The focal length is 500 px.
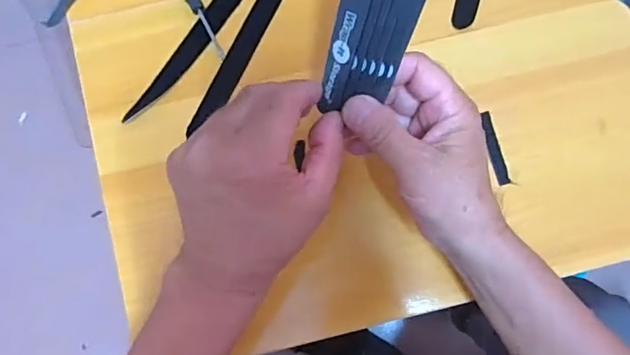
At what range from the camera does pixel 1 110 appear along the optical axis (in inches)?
40.43

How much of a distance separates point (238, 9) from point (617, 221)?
1.168ft

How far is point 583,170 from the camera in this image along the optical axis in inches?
15.44

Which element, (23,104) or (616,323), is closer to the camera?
(616,323)

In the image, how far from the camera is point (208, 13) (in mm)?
425

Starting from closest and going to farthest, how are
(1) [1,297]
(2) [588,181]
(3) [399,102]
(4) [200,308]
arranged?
1. (4) [200,308]
2. (3) [399,102]
3. (2) [588,181]
4. (1) [1,297]

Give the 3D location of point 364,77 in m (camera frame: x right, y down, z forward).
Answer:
(0.031, -0.059, 0.304)

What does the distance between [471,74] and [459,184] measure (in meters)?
0.147

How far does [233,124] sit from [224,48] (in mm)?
176

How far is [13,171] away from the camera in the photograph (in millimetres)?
1039

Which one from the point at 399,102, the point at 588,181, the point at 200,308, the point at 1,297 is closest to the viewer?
the point at 200,308

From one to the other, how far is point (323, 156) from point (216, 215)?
0.072 m

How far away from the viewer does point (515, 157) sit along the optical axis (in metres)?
0.393

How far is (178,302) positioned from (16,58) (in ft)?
3.048

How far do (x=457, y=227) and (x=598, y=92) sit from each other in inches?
7.71

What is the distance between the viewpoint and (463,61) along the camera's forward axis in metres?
0.408

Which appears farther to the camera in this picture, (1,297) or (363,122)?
(1,297)

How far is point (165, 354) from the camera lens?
0.967 feet

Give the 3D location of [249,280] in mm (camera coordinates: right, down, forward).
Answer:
(-37, 60, 289)

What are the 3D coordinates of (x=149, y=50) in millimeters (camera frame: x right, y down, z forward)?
(-132, -101, 425)

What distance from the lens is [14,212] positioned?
103.4cm

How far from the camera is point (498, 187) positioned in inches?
15.43

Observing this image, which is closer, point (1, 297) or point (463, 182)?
point (463, 182)
